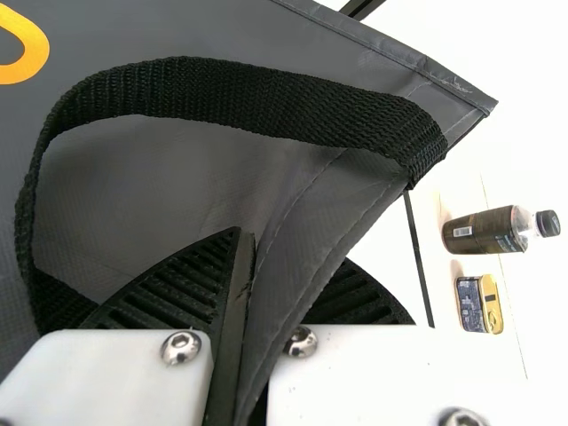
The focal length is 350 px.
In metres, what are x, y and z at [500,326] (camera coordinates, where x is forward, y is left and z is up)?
(0.593, -0.375, -0.205)

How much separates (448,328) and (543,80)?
0.505 metres

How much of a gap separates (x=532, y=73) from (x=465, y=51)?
20.1cm

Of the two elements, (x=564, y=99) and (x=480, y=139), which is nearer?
(x=564, y=99)

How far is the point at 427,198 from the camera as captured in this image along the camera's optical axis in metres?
0.612

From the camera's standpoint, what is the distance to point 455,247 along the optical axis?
0.607 metres

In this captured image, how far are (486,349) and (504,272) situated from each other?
183mm

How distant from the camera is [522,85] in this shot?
2.234 feet

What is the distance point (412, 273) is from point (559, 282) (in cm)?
33.8

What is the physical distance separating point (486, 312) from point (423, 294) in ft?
0.414

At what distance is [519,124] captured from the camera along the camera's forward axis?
692 millimetres

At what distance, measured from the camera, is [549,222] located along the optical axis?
505 millimetres

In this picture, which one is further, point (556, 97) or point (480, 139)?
point (480, 139)

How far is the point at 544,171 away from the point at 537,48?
0.234m

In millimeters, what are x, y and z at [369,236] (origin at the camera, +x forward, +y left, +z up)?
(498, -123, -42)

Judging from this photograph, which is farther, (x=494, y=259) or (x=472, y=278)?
(x=494, y=259)

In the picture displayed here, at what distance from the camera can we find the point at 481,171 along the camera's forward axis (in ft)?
2.495

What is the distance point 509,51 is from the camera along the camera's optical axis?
1.819ft

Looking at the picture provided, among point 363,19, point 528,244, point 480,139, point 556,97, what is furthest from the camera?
point 480,139

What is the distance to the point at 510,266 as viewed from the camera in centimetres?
71.8

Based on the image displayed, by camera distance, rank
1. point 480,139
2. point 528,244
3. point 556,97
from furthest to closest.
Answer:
point 480,139 > point 556,97 > point 528,244

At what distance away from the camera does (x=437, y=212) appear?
62.3 cm

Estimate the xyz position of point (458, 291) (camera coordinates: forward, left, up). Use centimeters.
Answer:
(60.3, -30.6, -14.7)
